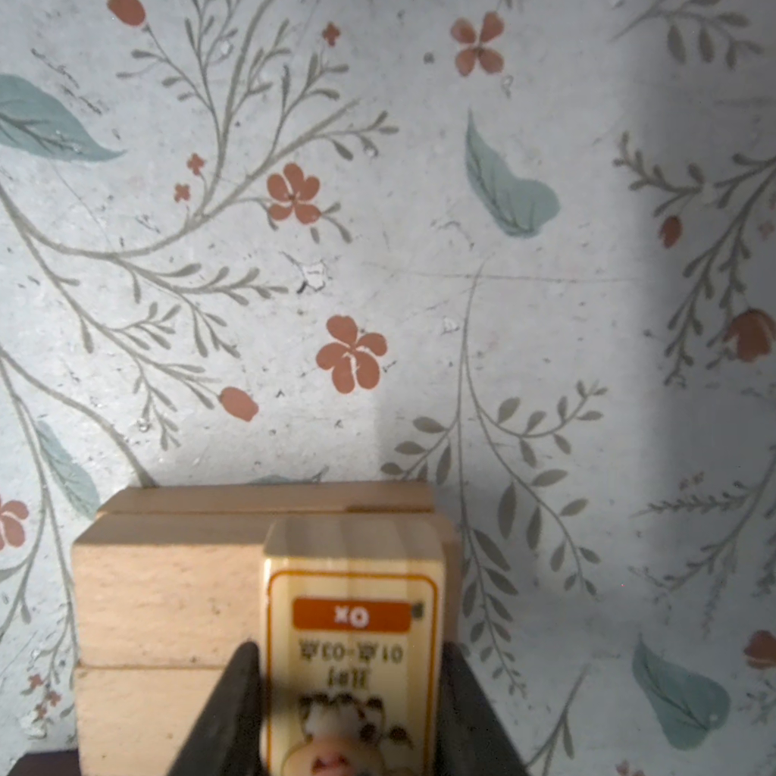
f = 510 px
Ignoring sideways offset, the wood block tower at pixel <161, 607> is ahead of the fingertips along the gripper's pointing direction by 0.9 cm.
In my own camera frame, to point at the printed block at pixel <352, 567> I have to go up.
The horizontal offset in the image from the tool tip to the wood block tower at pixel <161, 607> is 3.5 cm to the left.
